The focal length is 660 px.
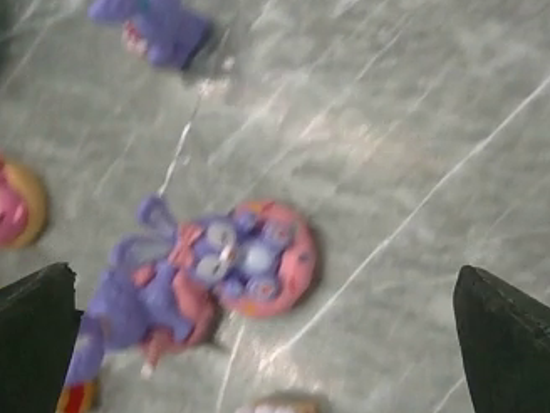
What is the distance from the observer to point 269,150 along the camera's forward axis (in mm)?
374

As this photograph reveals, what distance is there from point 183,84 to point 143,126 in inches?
1.41

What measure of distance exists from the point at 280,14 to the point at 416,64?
0.086 metres

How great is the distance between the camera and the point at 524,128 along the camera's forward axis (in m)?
0.330

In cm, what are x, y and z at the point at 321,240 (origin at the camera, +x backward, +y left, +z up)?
(-35.9, -2.5, -1.9)

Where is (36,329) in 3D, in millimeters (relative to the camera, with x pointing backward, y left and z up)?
(-126, 46, -23)

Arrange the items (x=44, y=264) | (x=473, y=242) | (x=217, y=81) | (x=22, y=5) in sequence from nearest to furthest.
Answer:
(x=473, y=242)
(x=217, y=81)
(x=44, y=264)
(x=22, y=5)

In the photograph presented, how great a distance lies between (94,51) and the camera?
16.55 inches

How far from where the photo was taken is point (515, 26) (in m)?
0.336

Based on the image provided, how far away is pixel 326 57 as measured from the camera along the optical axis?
36.8 centimetres

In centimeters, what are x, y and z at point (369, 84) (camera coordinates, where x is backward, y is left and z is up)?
(-35.8, -5.2, 6.6)

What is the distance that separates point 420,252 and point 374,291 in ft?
0.102

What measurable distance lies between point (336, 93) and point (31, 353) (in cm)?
26.9

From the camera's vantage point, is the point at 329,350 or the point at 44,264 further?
the point at 44,264

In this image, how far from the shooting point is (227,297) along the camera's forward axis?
352 mm

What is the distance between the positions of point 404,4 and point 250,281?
171 mm

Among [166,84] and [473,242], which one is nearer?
[473,242]

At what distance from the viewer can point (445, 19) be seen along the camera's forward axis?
34.8 centimetres

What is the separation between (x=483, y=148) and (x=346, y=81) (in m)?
0.083

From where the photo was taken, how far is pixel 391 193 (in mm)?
349

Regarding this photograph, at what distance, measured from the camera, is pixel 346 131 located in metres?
0.360

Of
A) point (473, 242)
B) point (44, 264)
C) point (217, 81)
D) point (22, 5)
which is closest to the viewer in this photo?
point (473, 242)

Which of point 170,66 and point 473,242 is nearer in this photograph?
point 473,242
